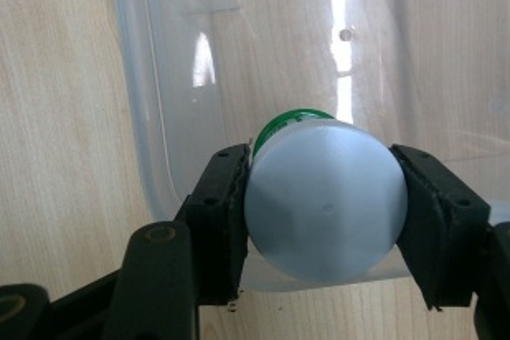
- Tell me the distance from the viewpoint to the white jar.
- 3.4 inches
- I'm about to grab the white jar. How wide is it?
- 1.5 inches
